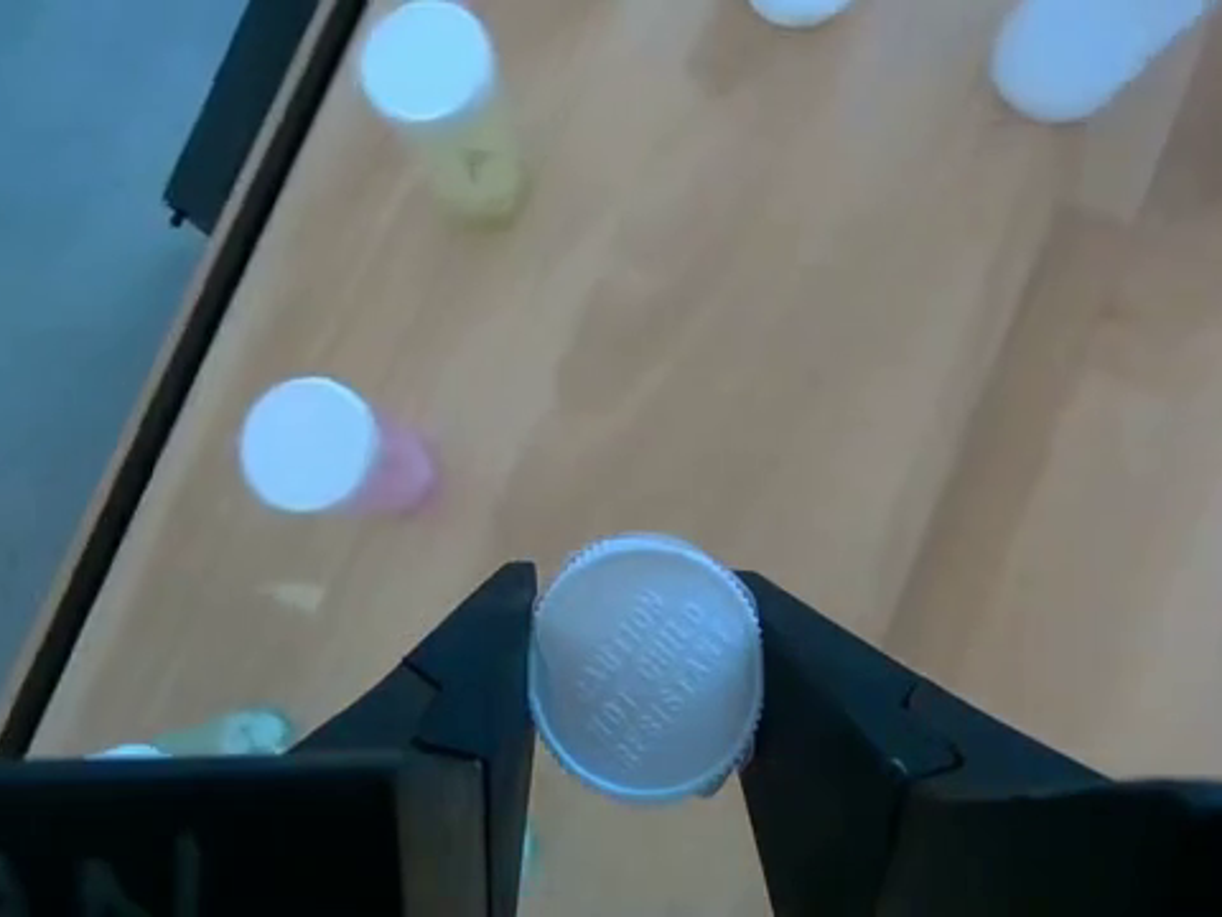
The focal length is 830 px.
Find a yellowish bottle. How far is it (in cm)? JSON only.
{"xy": [426, 49], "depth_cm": 16.5}
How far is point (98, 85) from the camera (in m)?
1.218
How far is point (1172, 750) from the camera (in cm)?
23.9
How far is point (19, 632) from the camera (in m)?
1.137
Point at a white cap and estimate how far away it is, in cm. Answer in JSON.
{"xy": [647, 648], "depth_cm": 8.7}
